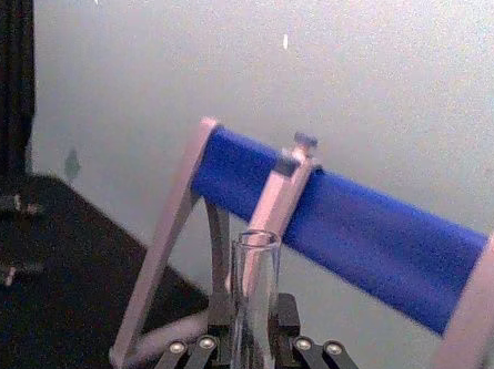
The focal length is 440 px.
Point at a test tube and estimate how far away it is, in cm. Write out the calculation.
Location: (248, 335)
Endpoints: (233, 311), (275, 313)
Apparent size = √((275 - 233)² + (313 - 311)²) = 42 px
True size ≈ 1.4 cm
Depth = focal length · true size / apparent size = 440 · 1.4 / 42 = 14.7 cm
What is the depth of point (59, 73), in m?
0.892
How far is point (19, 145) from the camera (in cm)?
101.8
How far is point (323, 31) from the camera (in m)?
0.452
